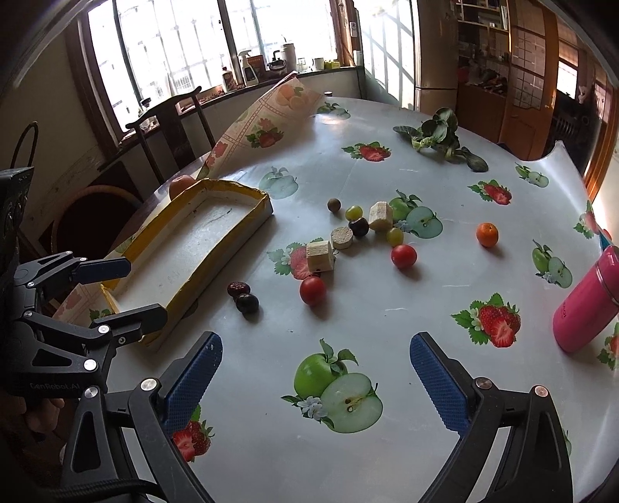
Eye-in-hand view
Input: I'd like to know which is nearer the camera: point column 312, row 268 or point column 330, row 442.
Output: point column 330, row 442
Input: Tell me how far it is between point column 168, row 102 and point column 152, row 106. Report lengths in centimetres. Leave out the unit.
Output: 12.3
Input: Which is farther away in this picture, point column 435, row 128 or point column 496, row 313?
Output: point column 435, row 128
